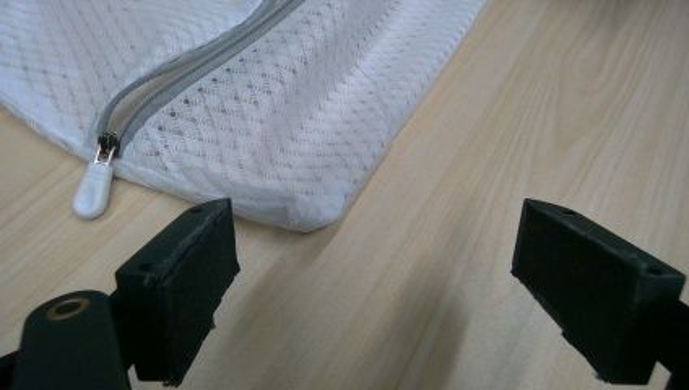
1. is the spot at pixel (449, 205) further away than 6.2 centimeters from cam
Yes.
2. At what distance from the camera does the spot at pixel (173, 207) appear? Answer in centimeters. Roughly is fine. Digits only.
13
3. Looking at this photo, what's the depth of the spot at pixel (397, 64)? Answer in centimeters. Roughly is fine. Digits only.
17
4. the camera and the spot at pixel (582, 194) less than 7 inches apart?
Yes.
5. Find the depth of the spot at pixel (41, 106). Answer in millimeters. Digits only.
142
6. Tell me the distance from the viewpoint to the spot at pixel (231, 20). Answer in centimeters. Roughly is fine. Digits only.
18
